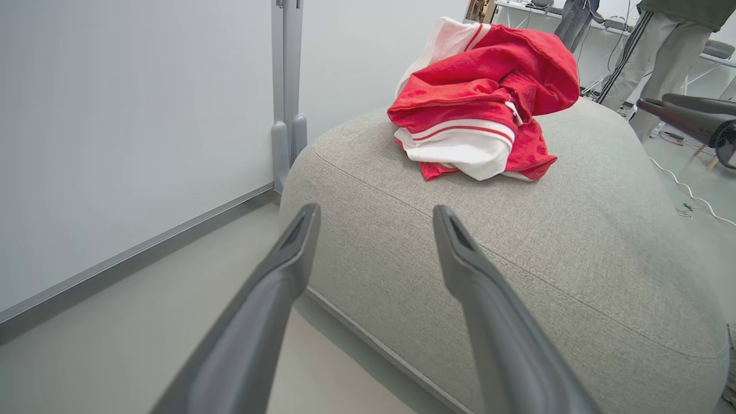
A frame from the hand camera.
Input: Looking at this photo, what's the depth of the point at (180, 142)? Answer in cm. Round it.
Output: I'd say 48 centimetres.
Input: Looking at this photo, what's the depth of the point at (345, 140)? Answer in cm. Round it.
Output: I'd say 40 centimetres.
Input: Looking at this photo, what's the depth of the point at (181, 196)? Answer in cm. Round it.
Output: I'd say 53 centimetres.
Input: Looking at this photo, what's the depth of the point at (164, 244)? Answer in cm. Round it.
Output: I'd say 60 centimetres.
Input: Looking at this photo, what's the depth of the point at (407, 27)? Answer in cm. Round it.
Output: I'd say 90 centimetres.
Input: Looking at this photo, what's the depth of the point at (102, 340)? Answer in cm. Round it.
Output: I'd say 43 centimetres.
